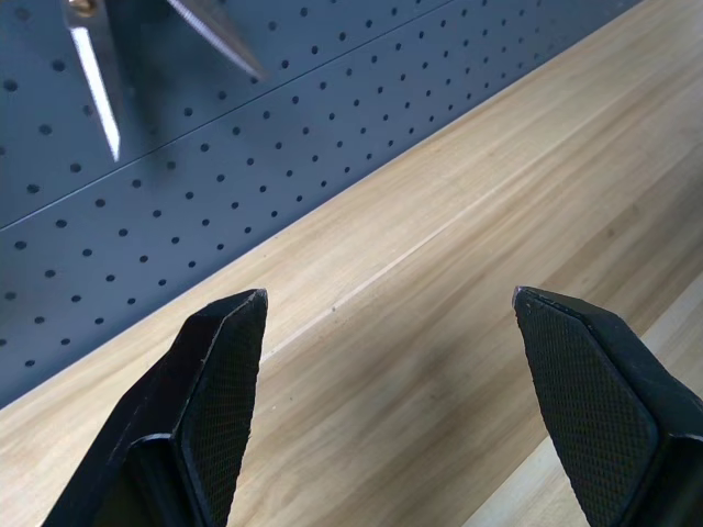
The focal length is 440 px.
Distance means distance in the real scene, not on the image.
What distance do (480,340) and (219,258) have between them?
0.207 meters

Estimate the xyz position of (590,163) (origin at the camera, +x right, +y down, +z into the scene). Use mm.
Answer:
(177, -77, 315)

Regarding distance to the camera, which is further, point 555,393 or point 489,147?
point 489,147

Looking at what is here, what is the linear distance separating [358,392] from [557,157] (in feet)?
0.776

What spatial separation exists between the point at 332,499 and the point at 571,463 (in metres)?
0.146

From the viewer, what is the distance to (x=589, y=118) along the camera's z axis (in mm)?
353

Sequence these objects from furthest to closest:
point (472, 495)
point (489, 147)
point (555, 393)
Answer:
1. point (489, 147)
2. point (472, 495)
3. point (555, 393)

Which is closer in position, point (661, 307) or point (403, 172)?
point (661, 307)

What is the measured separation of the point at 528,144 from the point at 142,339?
32.4 centimetres

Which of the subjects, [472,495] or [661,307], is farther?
[661,307]

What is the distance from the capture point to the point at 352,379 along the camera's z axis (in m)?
0.235

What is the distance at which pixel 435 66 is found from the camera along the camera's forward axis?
373mm

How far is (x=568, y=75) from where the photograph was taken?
15.74 inches

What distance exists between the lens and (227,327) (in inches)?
3.09

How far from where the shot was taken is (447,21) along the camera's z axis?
0.356m

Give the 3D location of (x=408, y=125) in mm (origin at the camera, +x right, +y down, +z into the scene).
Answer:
(53, -127, 387)

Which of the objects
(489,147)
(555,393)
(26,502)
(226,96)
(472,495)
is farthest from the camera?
(489,147)

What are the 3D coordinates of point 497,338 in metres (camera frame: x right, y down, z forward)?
(0.080, 0.039, 0.236)

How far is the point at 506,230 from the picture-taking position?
0.944ft

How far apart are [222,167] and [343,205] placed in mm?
95

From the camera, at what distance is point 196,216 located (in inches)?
12.34

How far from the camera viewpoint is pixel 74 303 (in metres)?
0.292

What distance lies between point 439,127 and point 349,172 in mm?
104
